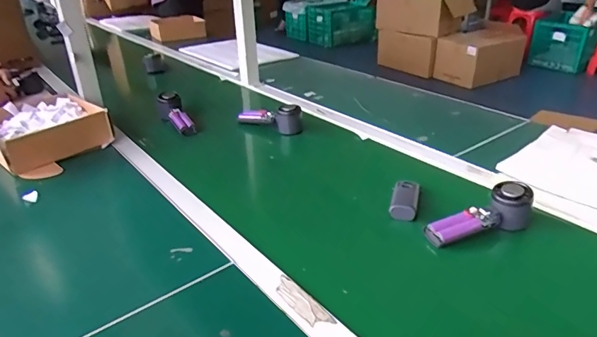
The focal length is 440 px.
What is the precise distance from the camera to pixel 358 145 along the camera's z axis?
971 millimetres

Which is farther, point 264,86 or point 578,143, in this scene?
point 264,86

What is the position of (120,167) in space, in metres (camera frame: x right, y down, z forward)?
(-0.392, -0.002, 0.973)

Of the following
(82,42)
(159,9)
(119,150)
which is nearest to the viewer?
(119,150)

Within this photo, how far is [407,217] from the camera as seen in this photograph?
2.201ft

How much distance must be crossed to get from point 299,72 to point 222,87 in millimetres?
233

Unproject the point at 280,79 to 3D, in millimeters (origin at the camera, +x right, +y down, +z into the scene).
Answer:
(-53, -268, 1322)

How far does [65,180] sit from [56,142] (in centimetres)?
8.2

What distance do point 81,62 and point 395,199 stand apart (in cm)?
79.4

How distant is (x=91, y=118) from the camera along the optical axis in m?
0.892

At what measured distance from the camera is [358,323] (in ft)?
3.765

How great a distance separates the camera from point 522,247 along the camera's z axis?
0.678 metres

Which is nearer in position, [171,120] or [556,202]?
[556,202]

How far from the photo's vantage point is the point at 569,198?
26.49 inches

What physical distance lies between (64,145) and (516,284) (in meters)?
0.852

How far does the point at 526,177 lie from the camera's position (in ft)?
2.369

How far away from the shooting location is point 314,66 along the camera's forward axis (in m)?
1.316

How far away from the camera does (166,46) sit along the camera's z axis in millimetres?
1664

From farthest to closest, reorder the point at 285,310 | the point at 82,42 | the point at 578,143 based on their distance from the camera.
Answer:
the point at 82,42 → the point at 578,143 → the point at 285,310

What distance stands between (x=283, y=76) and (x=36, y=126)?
672 millimetres

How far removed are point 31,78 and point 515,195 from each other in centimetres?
125.4

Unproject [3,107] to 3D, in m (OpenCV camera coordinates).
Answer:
(-0.627, -0.130, 0.940)

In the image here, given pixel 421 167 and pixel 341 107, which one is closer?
pixel 421 167
